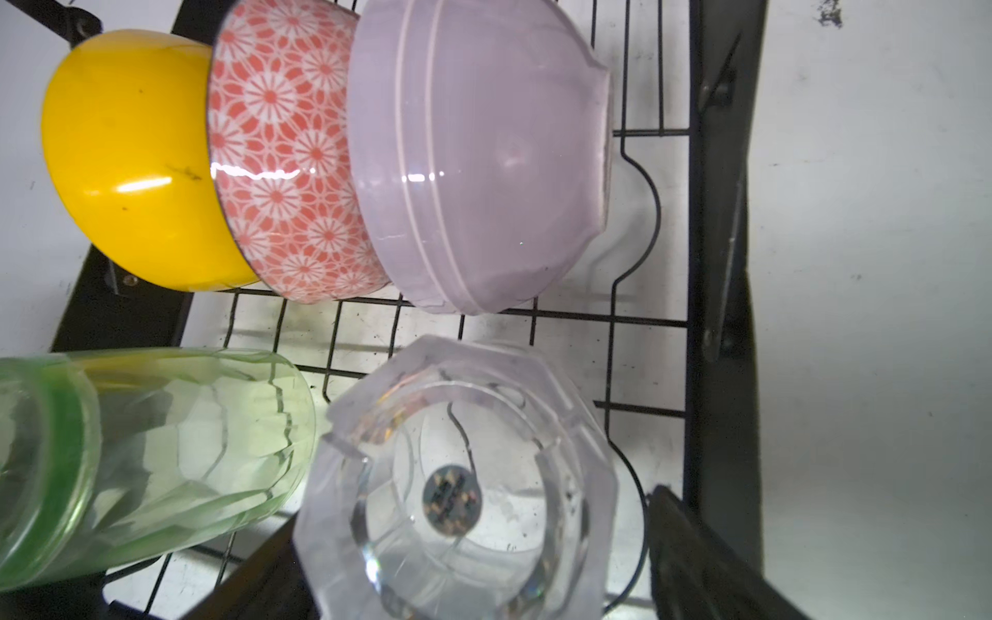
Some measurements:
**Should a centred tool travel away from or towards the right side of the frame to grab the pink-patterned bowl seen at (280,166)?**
Away from

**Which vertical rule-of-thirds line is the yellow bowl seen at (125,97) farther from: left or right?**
Right

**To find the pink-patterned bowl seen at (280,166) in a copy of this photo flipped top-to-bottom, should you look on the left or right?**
Left

